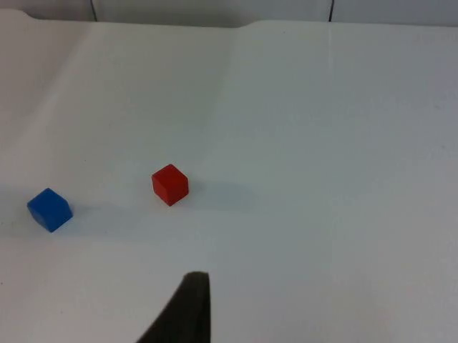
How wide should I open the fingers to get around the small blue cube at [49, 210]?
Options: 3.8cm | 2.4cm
3.8cm
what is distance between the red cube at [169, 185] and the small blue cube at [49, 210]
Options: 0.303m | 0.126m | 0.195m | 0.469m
0.126m
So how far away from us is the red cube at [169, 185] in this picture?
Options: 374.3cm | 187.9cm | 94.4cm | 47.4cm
47.4cm
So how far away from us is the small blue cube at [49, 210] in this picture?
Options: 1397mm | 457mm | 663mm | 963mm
457mm
